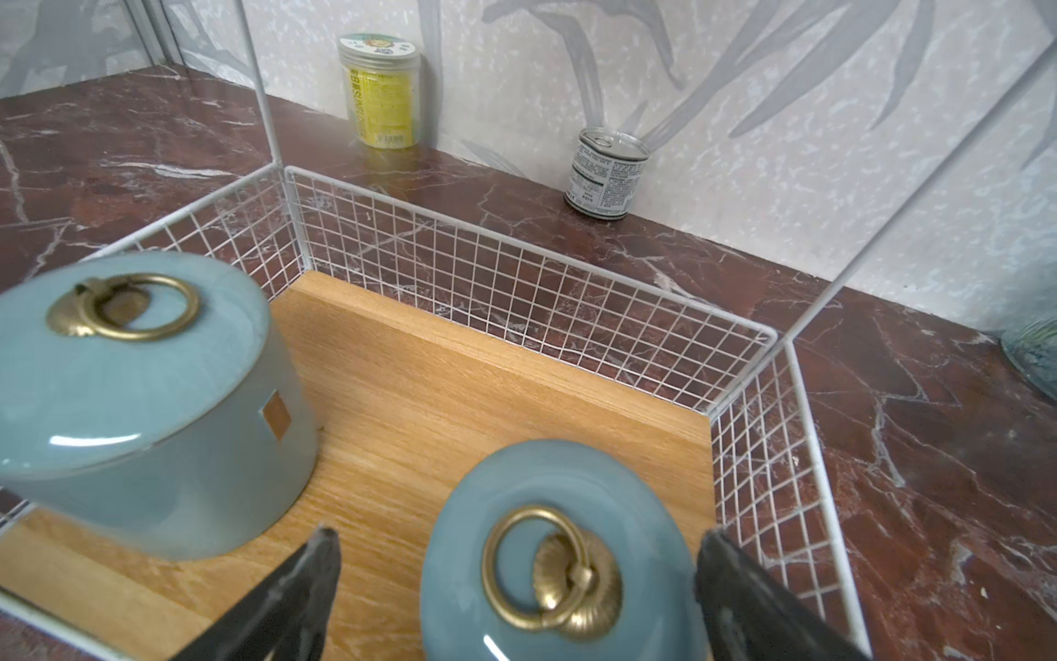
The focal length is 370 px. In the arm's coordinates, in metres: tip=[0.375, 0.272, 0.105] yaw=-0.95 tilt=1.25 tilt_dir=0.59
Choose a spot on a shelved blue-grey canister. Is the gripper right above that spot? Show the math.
Shelved blue-grey canister: at (559, 568)
Going straight down, the gripper lands at: (518, 545)
Error right in the image ≈ 0.009 m
Error up in the image ≈ -0.006 m
Image right, in the arm's axes = (cos(yaw), sin(yaw)) = (cos(-0.95), sin(-0.95)) = (0.582, -0.813)
Image up, in the arm's axes = (-sin(yaw), cos(yaw)) = (0.813, 0.582)
Move = error right × image right + error up × image up = 0.009 × (0.582, -0.813) + (-0.006) × (0.813, 0.582) = (0.000, -0.011) m
New position = tip + move = (0.375, 0.272) + (0.000, -0.011) = (0.375, 0.261) m
Distance to move = √(0.000² + (-0.011)²) = 0.011 m
Lined up (within 0.02 m)? 0.011 < 0.02, so yes
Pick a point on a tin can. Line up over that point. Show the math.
Tin can: at (611, 157)
Going straight down, the gripper lands at: (518, 545)
Error right in the image ≈ 0.090 m
Error up in the image ≈ 0.336 m
Image right, in the arm's axes = (cos(yaw), sin(yaw)) = (cos(-0.95), sin(-0.95)) = (0.582, -0.813)
Image up, in the arm's axes = (-sin(yaw), cos(yaw)) = (0.813, 0.582)
Move = error right × image right + error up × image up = 0.090 × (0.582, -0.813) + 0.336 × (0.813, 0.582) = (0.326, 0.122) m
New position = tip + move = (0.375, 0.272) + (0.326, 0.122) = (0.701, 0.394) m
Distance to move = √(0.326² + 0.122²) = 0.348 m
Lined up to begin with (within 0.02 m)? 0.348 ≥ 0.02, so no
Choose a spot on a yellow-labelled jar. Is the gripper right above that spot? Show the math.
Yellow-labelled jar: at (380, 60)
Going straight down, the gripper lands at: (518, 545)
Error right in the image ≈ -0.143 m
Error up in the image ≈ 0.407 m
Image right, in the arm's axes = (cos(yaw), sin(yaw)) = (cos(-0.95), sin(-0.95)) = (0.582, -0.813)
Image up, in the arm's axes = (-sin(yaw), cos(yaw)) = (0.813, 0.582)
Move = error right × image right + error up × image up = -0.143 × (0.582, -0.813) + 0.407 × (0.813, 0.582) = (0.248, 0.353) m
New position = tip + move = (0.375, 0.272) + (0.248, 0.353) = (0.623, 0.625) m
Distance to move = √(0.248² + 0.353²) = 0.431 m
Lined up (within 0.02 m)? 0.431 ≥ 0.02, so no
